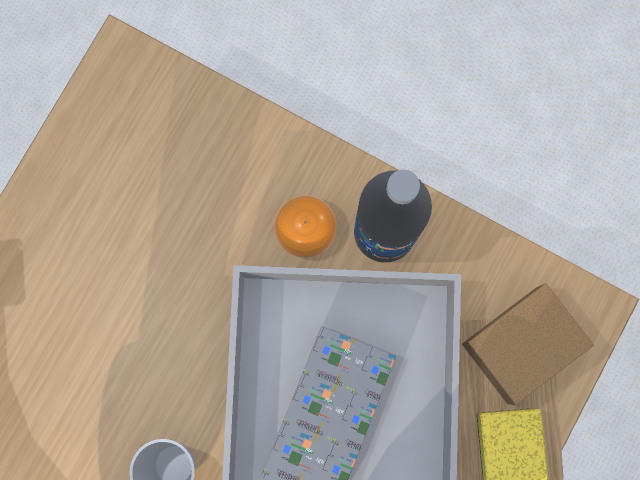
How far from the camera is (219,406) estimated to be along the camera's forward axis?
1228 millimetres

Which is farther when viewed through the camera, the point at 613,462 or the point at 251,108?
the point at 613,462

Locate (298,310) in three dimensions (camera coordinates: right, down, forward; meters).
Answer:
(-0.026, 0.085, 1.240)

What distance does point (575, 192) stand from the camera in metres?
1.960

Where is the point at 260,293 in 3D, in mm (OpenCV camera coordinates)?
(-72, 65, 1243)

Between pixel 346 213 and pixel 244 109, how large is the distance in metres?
0.182

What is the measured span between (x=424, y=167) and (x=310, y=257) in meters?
0.764

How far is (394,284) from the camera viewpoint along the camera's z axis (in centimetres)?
124.4

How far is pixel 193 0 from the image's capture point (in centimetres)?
201.6

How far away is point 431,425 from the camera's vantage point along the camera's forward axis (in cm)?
122.1

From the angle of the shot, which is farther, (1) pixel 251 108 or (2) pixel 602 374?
(2) pixel 602 374

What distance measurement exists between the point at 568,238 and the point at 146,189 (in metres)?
0.969

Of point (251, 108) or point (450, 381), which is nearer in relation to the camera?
point (450, 381)

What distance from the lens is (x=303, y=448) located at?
3.875ft

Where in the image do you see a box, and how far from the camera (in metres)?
[329, 410], 1.187 metres

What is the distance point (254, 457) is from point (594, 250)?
3.185ft

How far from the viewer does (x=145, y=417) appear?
122.7 centimetres

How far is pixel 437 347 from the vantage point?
123.4 centimetres
